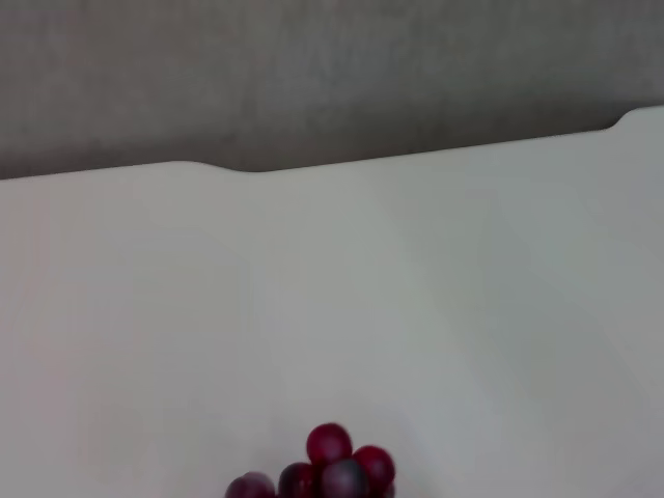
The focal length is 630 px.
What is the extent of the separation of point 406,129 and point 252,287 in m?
0.21

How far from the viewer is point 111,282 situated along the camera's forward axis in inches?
14.12

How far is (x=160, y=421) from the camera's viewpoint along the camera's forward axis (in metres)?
0.30

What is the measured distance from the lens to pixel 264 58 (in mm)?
426

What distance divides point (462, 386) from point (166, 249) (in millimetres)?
188

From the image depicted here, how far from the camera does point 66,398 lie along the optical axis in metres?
0.30

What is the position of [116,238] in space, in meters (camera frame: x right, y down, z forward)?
(-0.126, -0.008, 0.385)

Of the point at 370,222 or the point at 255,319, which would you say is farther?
the point at 370,222

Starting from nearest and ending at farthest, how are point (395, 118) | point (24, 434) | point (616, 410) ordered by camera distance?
point (24, 434), point (616, 410), point (395, 118)

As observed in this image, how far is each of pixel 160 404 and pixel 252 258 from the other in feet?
0.36

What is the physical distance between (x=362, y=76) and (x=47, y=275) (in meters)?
0.25

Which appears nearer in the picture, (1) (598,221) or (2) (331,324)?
(2) (331,324)

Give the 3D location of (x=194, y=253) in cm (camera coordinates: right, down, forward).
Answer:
(-7.9, 0.1, 38.1)

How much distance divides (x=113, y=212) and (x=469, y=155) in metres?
0.26

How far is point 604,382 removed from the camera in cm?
34.2

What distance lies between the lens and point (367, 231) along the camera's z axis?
410 mm

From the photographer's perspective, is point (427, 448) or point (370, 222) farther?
point (370, 222)

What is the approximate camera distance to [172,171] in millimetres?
436

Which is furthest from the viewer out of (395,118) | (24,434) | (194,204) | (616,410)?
(395,118)

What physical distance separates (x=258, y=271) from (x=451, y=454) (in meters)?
0.15

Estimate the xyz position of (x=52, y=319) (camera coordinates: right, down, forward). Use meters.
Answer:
(-0.144, 0.036, 0.337)

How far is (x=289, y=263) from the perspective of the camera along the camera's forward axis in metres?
0.38

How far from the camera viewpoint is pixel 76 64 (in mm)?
395
